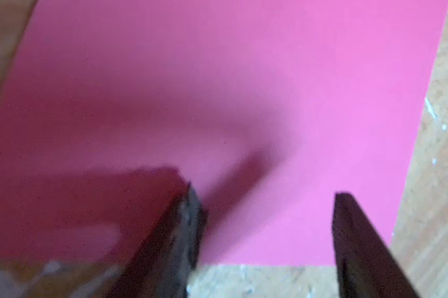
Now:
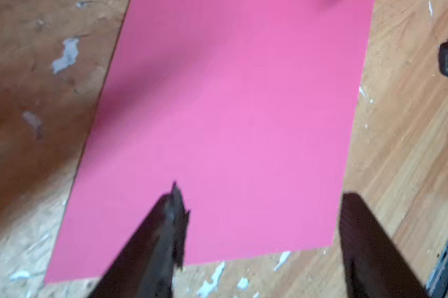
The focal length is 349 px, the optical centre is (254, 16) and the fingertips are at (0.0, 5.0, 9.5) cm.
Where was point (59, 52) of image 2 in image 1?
out of view
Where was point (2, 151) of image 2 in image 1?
out of view
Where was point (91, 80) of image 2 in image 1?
[11, 37]
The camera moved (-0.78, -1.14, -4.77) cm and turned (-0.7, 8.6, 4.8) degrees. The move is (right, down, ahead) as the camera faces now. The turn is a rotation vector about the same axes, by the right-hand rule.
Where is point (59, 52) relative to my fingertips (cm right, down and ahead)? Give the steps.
Same point in image 1: out of view, so can't triangulate
Depth ≈ 10.7 cm
Right of the camera = (x - centre x) · depth / focal length = (59 - 254) · 10.7 / 349 = -6.0 cm
Down from the camera = (y - centre y) · depth / focal length = (52 - 16) · 10.7 / 349 = 1.1 cm
From the fingertips = (right, down, depth) - fingertips = (-6.0, 1.1, 10.7) - (0.0, 5.0, 9.5) = (-6.0, -3.9, 1.2) cm
Between the fingers? no
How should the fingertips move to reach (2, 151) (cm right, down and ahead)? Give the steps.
Same point in image 1: out of view, so can't triangulate
Depth ≈ 9.8 cm
Right of the camera ≈ -7.1 cm
Down from the camera ≈ 3.6 cm
From the fingertips = (right, down, depth) - fingertips = (-7.1, 3.6, 9.8) - (0.0, 5.0, 9.5) = (-7.1, -1.4, 0.3) cm
Between the fingers? no
